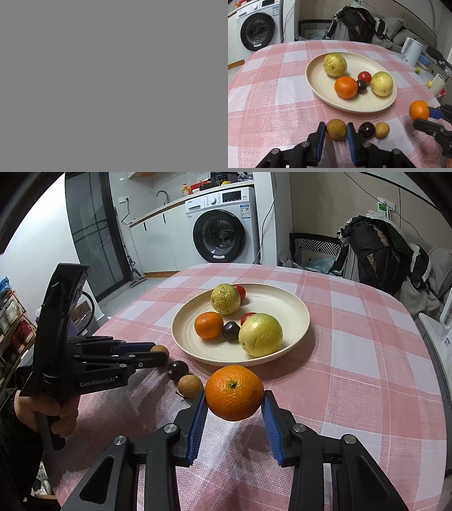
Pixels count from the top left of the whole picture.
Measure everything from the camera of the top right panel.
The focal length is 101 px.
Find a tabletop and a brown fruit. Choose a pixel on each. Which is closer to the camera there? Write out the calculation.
Tabletop: pixel (262, 98), depth ~ 15.7 cm
Brown fruit: pixel (336, 129), depth ~ 11.5 cm
Depths: 11.5 < 15.7
Closer to the camera: brown fruit
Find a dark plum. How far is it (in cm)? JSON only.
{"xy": [366, 130], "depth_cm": 12.7}
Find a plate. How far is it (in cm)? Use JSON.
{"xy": [319, 81], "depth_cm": 19.9}
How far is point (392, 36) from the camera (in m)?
1.05
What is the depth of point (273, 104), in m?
0.15
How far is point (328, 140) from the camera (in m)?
0.13
